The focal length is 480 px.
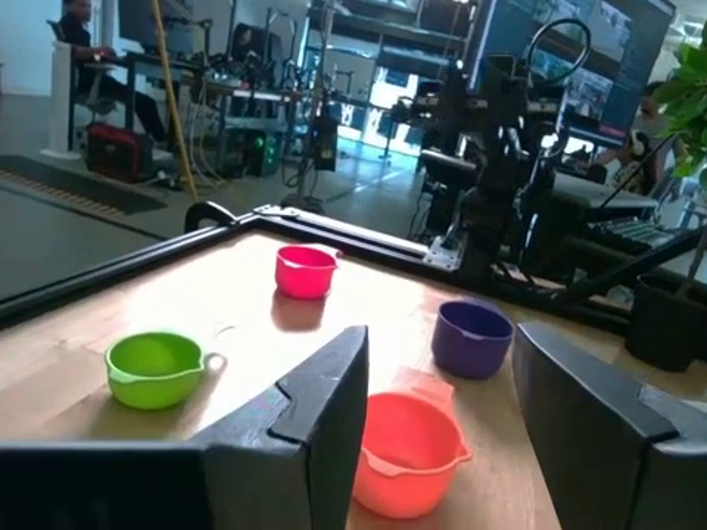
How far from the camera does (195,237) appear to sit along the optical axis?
667mm

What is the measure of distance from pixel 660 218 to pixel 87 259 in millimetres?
2420

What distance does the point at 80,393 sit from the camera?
36.0 centimetres

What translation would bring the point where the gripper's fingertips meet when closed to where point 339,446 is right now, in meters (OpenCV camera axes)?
(-0.022, 0.009, -0.030)

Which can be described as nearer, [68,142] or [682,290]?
[682,290]

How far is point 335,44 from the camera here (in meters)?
3.835

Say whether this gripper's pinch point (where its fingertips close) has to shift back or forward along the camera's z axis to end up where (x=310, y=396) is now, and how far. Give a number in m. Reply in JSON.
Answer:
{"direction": "back", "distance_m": 0.037}

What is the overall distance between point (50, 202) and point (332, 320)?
3126 millimetres

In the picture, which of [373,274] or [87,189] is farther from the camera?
[87,189]

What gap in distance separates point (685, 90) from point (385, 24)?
3.551 meters

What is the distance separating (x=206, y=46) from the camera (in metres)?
3.794

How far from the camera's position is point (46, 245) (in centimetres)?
248.0

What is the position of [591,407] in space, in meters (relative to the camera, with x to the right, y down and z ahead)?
(0.035, 0.021, 0.067)

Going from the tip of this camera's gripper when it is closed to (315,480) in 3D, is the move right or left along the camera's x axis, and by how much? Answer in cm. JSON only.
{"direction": "left", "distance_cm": 2.5}

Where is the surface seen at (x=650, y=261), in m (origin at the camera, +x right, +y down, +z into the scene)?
(0.445, -0.006, 0.674)

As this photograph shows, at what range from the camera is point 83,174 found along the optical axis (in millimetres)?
3786

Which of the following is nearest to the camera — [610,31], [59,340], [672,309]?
[59,340]

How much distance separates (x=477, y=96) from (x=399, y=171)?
13.575 ft

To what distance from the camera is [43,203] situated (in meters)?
3.010

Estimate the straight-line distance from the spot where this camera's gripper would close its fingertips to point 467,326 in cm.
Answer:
43.0

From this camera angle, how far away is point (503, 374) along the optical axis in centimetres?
50.0

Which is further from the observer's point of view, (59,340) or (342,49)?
(342,49)

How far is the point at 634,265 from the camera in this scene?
0.683 m

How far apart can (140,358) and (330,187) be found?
3749 millimetres

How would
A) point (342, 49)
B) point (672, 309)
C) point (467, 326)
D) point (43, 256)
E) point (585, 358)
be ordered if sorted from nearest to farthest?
1. point (585, 358)
2. point (467, 326)
3. point (672, 309)
4. point (43, 256)
5. point (342, 49)

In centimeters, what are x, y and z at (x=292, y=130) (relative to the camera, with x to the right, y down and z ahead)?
(-50.2, -112.6, 406.0)

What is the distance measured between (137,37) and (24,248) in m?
2.350
